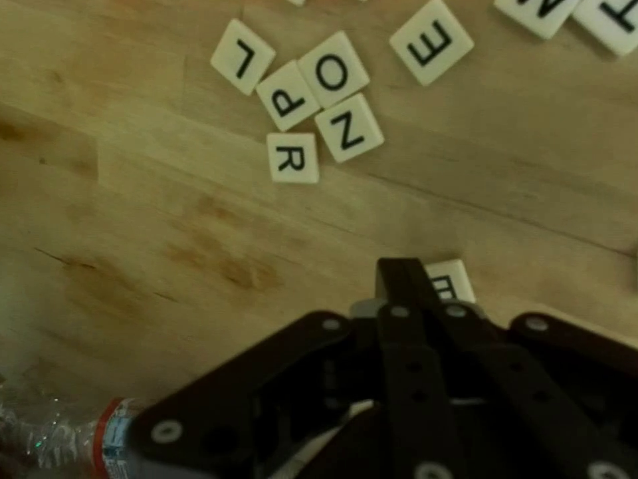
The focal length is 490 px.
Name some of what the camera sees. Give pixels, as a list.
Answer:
- clear plastic bottle (46, 433)

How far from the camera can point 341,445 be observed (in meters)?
0.085

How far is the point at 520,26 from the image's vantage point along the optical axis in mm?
141

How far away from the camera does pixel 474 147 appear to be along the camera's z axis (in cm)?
16.0

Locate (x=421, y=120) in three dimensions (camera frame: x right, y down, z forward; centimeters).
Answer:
(3.4, -3.9, 16.2)

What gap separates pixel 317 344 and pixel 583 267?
0.105 meters

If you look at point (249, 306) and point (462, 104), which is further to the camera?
point (249, 306)

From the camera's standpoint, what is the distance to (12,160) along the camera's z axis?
0.240m

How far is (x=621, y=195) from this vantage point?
5.95 inches

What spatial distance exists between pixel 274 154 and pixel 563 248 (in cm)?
10.5

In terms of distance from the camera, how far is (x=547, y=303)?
0.174 meters

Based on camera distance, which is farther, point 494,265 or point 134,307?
point 134,307

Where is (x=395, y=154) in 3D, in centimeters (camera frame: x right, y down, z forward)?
(2.6, -2.9, 17.0)

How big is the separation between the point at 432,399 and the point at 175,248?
16.6 centimetres

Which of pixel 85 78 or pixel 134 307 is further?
pixel 134 307

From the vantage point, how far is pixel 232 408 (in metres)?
0.091

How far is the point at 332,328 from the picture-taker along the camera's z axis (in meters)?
0.117

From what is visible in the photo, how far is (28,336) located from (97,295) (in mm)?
82
